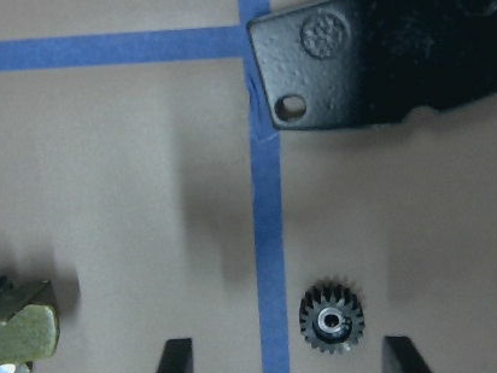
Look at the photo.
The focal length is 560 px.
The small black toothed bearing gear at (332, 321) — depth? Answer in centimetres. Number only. 18.9
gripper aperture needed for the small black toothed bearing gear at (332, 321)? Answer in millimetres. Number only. 21
